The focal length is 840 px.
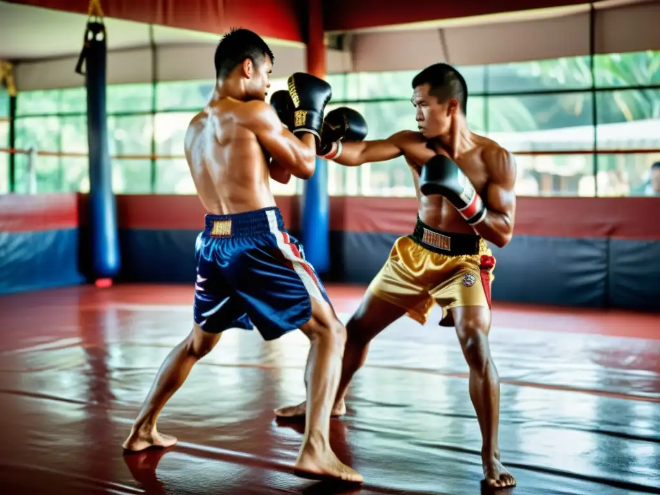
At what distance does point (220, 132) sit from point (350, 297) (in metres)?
4.82

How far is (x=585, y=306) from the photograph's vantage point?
7.19 meters

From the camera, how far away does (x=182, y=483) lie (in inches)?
104

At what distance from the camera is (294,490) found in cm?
258

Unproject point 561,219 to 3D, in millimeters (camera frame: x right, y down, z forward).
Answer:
(2037, -246, 7344)

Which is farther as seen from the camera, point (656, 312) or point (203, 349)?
point (656, 312)

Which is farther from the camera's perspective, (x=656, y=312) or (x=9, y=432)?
(x=656, y=312)

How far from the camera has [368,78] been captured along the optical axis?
11.4m

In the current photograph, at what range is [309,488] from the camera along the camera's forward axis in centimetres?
260

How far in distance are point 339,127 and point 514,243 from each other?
4.46 metres

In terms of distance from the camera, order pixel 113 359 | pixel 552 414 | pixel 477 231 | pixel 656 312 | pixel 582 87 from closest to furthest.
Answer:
1. pixel 477 231
2. pixel 552 414
3. pixel 113 359
4. pixel 656 312
5. pixel 582 87

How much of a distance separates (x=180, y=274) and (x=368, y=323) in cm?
581

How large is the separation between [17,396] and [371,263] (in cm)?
497

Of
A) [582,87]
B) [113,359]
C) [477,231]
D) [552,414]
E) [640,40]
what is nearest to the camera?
[477,231]

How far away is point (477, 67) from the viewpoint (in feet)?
31.7

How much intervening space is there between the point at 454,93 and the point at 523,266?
15.5ft

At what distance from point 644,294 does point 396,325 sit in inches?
94.4

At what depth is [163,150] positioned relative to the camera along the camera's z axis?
45.9 ft

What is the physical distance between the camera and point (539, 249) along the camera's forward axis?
24.4 ft

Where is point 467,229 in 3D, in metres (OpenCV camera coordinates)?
(0.50, -0.07, 3.05)

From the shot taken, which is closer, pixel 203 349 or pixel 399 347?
pixel 203 349

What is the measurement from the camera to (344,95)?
9.77m

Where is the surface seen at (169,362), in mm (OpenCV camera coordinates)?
(-567, 407, 2957)
